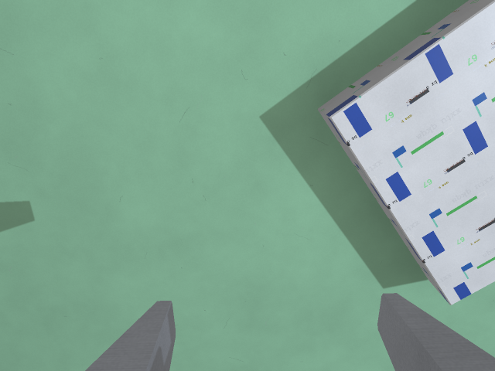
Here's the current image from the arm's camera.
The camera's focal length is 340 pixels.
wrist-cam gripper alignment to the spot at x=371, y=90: Right 6.6 centimeters and up 6.1 centimeters.
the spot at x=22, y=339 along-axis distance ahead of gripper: 14.4 centimeters.
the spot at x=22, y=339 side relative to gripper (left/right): Left.
